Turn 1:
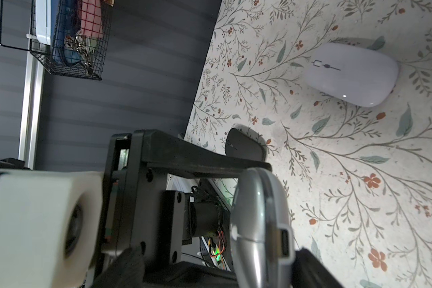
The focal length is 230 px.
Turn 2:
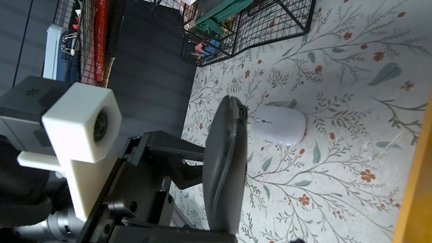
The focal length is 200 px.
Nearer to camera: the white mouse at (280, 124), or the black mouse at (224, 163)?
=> the black mouse
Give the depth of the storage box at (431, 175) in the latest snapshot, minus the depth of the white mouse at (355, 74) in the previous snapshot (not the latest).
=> -9.3 cm
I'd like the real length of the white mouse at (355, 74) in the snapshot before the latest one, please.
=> 10.0 cm
